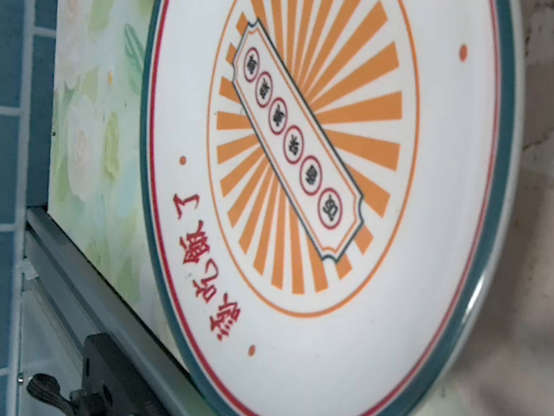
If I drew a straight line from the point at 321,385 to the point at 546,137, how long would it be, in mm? 90 mm
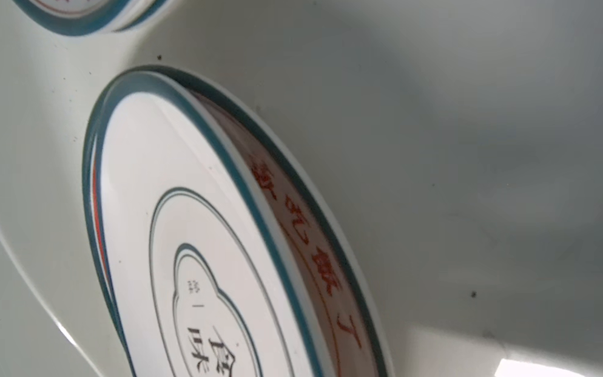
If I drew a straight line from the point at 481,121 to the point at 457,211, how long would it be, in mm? 19 mm
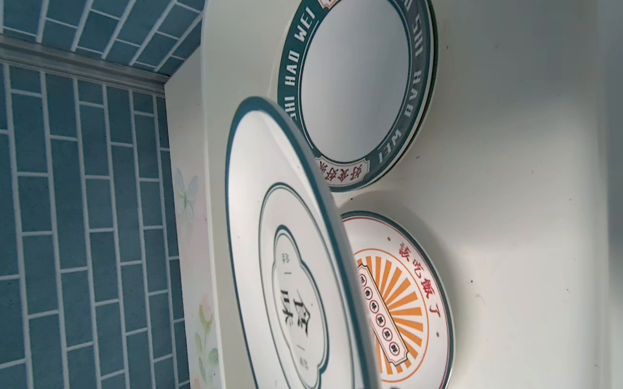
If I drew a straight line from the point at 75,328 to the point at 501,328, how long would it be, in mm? 703 mm
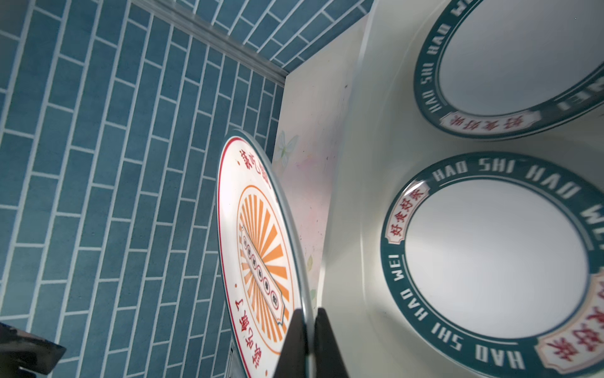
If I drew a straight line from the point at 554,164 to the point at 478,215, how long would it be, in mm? 64 mm
